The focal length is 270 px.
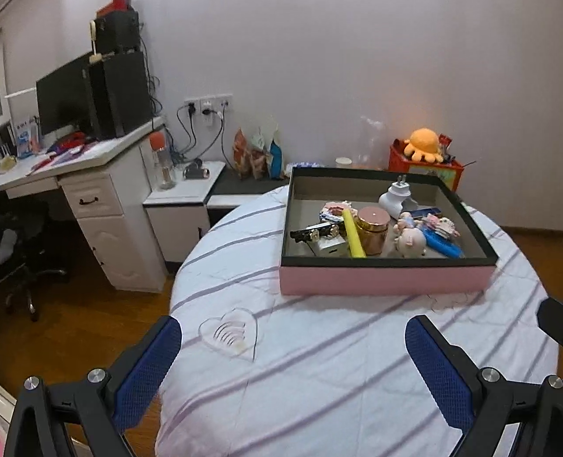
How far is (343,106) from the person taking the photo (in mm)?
1163

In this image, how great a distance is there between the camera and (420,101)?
1.093 metres

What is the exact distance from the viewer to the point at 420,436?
0.162m

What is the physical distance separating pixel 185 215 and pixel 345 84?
93.1 cm

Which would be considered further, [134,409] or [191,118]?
[191,118]

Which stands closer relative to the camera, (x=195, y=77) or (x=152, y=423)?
(x=152, y=423)

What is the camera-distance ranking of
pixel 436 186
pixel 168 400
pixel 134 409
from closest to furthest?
pixel 134 409
pixel 168 400
pixel 436 186

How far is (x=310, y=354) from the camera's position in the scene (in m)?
0.248

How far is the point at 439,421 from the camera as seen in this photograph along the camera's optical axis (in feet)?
0.554

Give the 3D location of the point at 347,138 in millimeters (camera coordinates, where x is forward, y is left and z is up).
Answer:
(1250, -320, 445)

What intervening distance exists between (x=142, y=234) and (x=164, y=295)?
33.8 cm

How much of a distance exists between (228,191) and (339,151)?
1.908ft

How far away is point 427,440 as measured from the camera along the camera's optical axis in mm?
157

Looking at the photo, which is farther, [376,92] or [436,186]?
[376,92]

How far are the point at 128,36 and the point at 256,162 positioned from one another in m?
0.884

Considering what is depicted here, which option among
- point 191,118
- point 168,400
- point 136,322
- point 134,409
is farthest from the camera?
point 191,118

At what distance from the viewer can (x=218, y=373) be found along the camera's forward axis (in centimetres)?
23.2

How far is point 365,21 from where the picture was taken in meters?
0.913

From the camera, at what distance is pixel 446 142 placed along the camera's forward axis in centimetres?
114.3

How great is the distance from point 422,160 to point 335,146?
431mm

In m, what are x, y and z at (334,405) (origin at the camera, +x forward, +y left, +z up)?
(0.201, -0.047, -0.159)

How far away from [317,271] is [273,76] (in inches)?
44.00

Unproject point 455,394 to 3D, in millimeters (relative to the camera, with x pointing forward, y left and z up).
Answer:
(59, -54, -51)
